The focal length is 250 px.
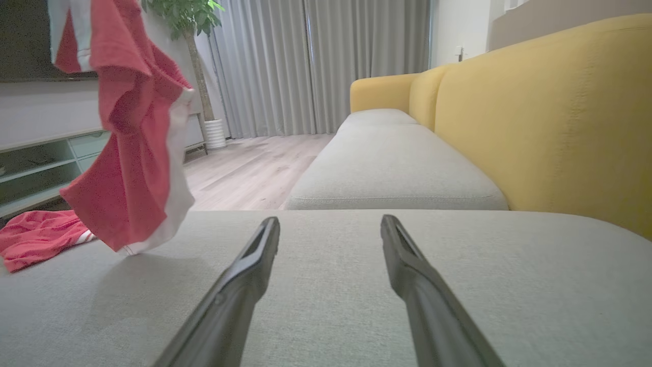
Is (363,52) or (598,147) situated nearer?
(598,147)

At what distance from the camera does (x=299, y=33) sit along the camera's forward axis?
3.330 metres

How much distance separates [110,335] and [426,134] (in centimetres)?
121.8

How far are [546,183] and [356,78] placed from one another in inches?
133.35

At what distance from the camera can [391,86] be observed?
2563mm

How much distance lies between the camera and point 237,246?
1.188 ft

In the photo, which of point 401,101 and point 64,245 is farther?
point 401,101

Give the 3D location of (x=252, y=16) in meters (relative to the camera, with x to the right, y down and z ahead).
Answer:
(-1.000, -2.545, 3.333)

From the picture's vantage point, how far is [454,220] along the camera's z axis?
1.290 feet

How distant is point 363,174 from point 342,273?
1.423 feet

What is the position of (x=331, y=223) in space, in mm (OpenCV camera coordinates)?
(9, 32, 407)

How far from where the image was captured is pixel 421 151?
841 mm

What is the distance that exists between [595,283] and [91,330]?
1.720ft

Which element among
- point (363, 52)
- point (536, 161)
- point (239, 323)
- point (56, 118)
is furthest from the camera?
point (363, 52)

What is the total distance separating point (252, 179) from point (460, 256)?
5.986 ft

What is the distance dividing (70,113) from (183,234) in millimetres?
2443

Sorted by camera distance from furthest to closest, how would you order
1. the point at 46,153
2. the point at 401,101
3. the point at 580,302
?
the point at 401,101, the point at 46,153, the point at 580,302

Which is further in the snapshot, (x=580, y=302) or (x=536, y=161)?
(x=536, y=161)

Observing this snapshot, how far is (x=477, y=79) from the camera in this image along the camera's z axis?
84.2 centimetres

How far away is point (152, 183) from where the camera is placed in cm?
26.4

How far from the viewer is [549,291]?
242mm

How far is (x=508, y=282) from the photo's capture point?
0.844 ft

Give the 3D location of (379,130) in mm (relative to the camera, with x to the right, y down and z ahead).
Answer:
(272, -373, 1277)
